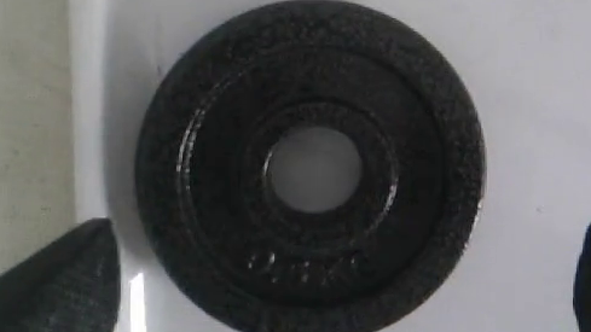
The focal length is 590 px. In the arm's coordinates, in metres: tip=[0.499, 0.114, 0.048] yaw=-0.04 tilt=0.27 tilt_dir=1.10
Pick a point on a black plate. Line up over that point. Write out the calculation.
Black plate: pixel (311, 172)
Spot straight below the gripper: (336, 206)
Error right in the image ~ -0.006 m
Error up in the image ~ 0.008 m
Image right, in the arm's axes = (cos(yaw), sin(yaw)) = (cos(-0.04), sin(-0.04)) = (0.999, -0.040)
Image up, in the arm's axes = (-sin(yaw), cos(yaw)) = (0.040, 0.999)
Move = error right * image right + error up * image up = -0.006 * (0.999, -0.040) + 0.008 * (0.040, 0.999) = (-0.006, 0.008) m
Goal = tip + move = (0.499, 0.114) + (-0.006, 0.008) = (0.493, 0.122) m
Length of the move = sqrt((-0.006)**2 + 0.008**2) = 0.010 m
Lined up already (within 0.02 m)? 0.010 < 0.02, so yes
